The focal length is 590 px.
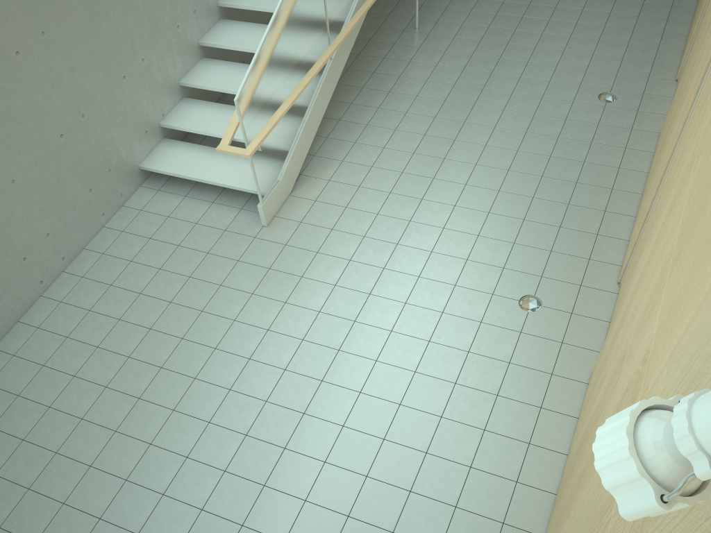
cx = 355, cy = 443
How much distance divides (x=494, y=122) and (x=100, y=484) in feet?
17.1

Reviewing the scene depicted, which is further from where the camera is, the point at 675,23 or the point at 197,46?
the point at 675,23

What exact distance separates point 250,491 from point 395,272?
2330 millimetres

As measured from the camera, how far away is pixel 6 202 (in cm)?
474

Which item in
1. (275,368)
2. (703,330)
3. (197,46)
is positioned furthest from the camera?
(197,46)

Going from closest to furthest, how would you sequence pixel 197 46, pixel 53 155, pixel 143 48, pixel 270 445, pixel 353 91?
pixel 270 445, pixel 53 155, pixel 143 48, pixel 197 46, pixel 353 91

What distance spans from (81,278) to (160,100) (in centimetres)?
210

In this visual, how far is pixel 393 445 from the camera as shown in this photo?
13.8 feet

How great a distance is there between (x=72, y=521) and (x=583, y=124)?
19.6 feet

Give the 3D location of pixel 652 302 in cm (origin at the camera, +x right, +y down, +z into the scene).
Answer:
(117, -55, 232)

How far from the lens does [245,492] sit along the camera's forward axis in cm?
413

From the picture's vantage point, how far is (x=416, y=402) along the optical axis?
4.39 meters

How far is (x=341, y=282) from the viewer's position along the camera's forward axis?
5.09 meters

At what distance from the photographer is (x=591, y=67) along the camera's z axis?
6.46 metres

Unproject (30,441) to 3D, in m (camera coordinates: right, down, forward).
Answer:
(-2.48, -0.01, 4.50)

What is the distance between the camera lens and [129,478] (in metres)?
4.26

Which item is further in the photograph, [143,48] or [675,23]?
[675,23]

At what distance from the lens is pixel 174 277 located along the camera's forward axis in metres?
5.30

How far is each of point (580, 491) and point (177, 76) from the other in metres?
5.96

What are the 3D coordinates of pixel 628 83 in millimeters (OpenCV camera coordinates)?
(2888, -3811, 6252)

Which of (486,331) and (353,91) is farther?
(353,91)

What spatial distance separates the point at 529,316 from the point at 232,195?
10.4 feet

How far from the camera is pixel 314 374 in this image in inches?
181
